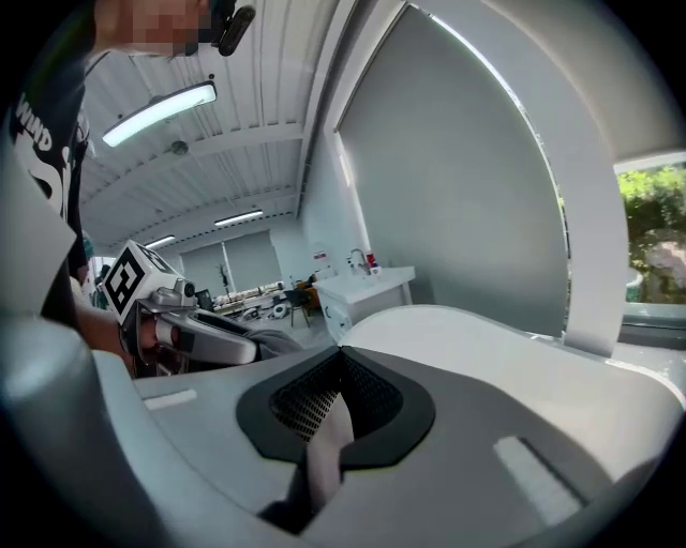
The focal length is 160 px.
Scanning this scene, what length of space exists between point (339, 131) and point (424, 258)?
1771 millimetres

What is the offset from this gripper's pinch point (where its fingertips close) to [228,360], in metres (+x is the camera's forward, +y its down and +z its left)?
(0.006, 0.028, 0.095)

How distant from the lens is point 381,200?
1.321 m

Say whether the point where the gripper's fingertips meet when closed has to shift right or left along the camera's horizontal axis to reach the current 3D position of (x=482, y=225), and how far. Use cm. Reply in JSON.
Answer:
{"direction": "right", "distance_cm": 67.9}

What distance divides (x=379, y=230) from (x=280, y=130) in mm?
1824

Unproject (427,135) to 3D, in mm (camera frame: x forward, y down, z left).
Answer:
(725, -778, -484)

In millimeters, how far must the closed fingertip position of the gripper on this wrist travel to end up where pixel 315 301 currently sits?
2830

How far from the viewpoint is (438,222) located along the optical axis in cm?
87.0

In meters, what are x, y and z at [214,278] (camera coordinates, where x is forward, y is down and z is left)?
(3.782, 0.305, 3.602)

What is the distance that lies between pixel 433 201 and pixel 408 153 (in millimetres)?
378

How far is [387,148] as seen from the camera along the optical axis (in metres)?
1.047

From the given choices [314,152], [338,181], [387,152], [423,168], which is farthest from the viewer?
[314,152]

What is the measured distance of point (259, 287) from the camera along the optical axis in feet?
13.459

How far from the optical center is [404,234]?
117.8cm

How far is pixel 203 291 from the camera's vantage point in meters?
2.491

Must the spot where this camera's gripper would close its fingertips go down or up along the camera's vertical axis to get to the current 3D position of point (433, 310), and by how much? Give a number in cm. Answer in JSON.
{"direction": "down", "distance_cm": 16.1}

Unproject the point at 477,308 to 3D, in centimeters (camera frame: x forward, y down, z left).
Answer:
(73.9, 22.9, -74.3)

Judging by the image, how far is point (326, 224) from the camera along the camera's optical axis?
8.065ft

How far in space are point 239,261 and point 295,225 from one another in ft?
5.986

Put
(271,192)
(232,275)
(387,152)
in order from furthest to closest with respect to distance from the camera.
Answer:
(232,275)
(271,192)
(387,152)

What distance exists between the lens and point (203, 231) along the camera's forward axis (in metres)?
3.505

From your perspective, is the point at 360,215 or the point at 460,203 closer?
the point at 460,203

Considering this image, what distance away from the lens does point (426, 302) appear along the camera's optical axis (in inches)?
44.39

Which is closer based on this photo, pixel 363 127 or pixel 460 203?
pixel 460 203

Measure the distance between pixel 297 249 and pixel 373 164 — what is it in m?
3.384

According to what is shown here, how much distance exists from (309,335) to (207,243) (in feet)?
13.017

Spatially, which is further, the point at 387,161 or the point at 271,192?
the point at 271,192
